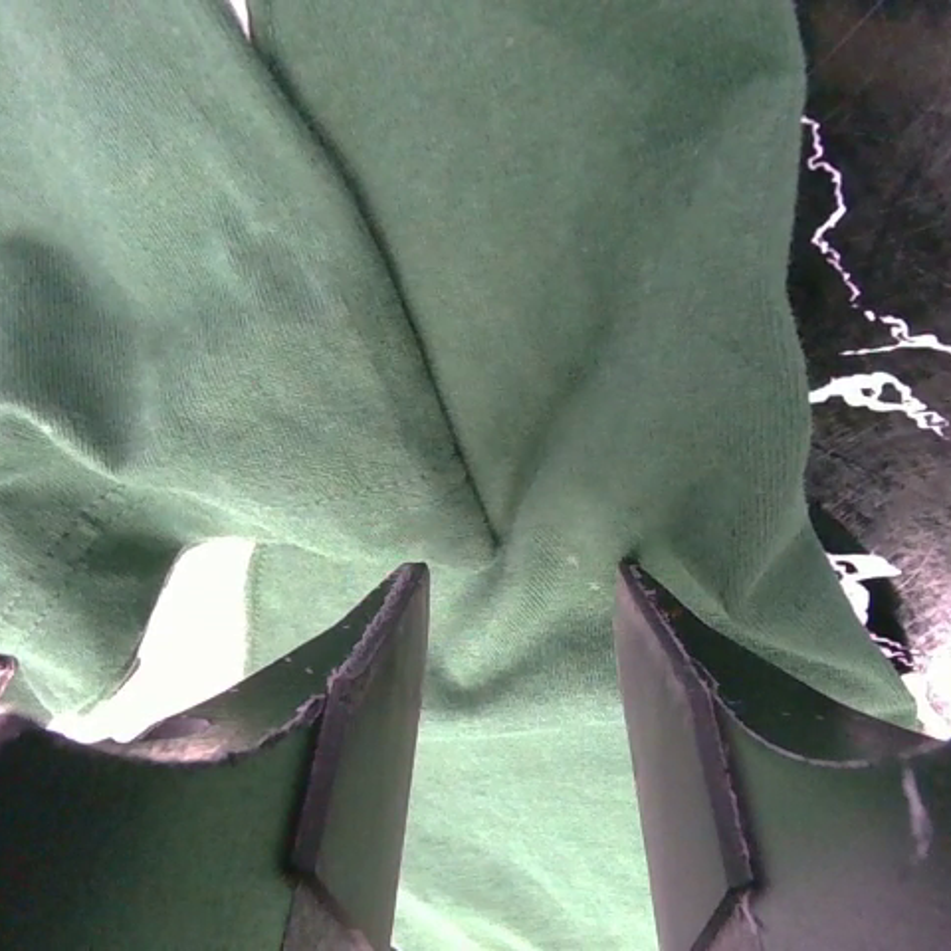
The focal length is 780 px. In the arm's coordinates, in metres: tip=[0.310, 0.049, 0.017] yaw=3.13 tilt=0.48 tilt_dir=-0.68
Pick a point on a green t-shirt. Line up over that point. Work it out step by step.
Green t-shirt: pixel (391, 282)
Spot straight below the gripper: (529, 570)
Gap right in the image ≈ -0.024 m
Gap up in the image ≈ 0.056 m
Image right, in the arm's axes = (cos(yaw), sin(yaw)) = (cos(3.13), sin(3.13)) = (-1.000, 0.012)
Image up, in the arm's axes = (-sin(yaw), cos(yaw)) = (-0.012, -1.000)
Move = gap right * image right + gap up * image up = -0.024 * (-1.000, 0.012) + 0.056 * (-0.012, -1.000) = (0.023, -0.056) m
New position = tip + move = (0.310, 0.049) + (0.023, -0.056) = (0.333, -0.007) m
Distance to move = sqrt(0.023^2 + (-0.056)^2) = 0.061 m
Lined up before moving (within 0.02 m)? 0.061 >= 0.02, so no
